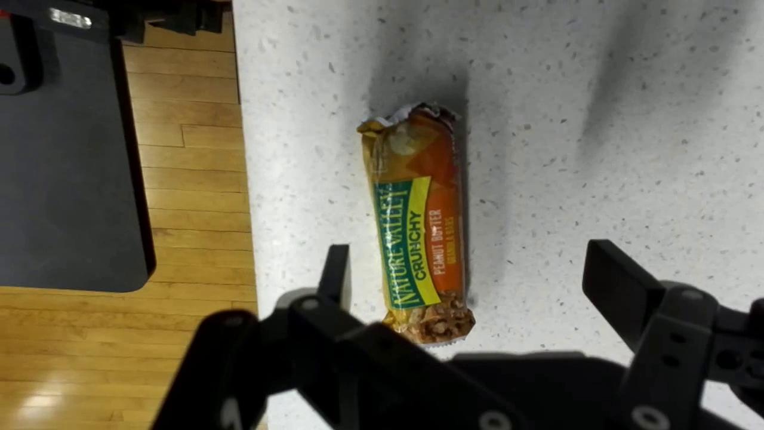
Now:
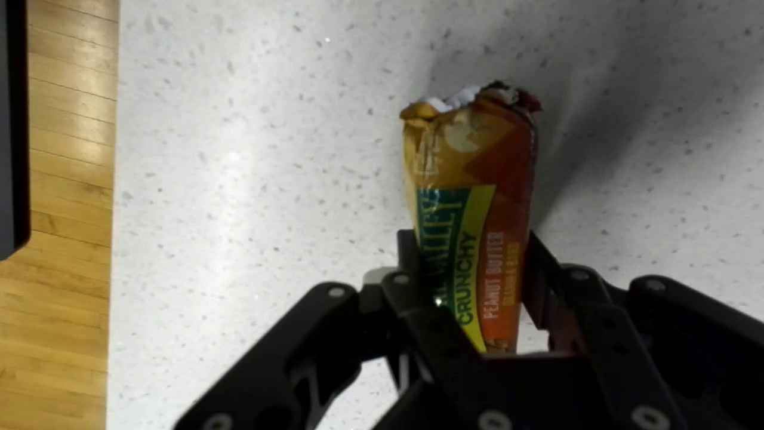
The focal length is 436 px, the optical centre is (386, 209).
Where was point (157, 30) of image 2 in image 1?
[269, 50]
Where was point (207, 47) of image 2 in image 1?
[311, 54]
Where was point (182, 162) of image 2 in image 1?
[302, 158]
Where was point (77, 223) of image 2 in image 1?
hidden
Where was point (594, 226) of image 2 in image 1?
[674, 138]
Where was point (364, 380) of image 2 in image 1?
[483, 324]
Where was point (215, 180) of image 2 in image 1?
[331, 168]
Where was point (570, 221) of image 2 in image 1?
[650, 138]
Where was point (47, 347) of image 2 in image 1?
[144, 385]
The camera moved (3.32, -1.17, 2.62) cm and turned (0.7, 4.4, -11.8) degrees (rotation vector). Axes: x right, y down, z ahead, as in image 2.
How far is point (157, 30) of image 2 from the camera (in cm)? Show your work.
Same point in image 1: (269, 50)
Lens distortion: small
Corrected for the turn = (269, 50) rotated by (-0.7, -4.4, 11.8) degrees = (269, 28)
Parallax in x = 269 - 157 = 112 px
Pixels from centre = 269 - 386 = -117 px
Depth = (focal length * move right - pixels from centre * move ahead) / parallax = (436 * 3.32 - (-117) * 2.62) / 112 = (1447.52 - (-306.54)) / 112 = 1754.06 / 112 = 15.7 cm
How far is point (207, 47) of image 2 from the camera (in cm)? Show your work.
Same point in image 1: (311, 54)
Lens distortion: small
Corrected for the turn = (311, 54) rotated by (-0.7, -4.4, 11.8) degrees = (310, 42)
Parallax in x = 310 - 207 = 103 px
Pixels from centre = 310 - 386 = -76 px
Depth = (focal length * move right - pixels from centre * move ahead) / parallax = (436 * 3.32 - (-76) * 2.62) / 103 = (1447.52 - (-199.12)) / 103 = 1646.64 / 103 = 16.0 cm
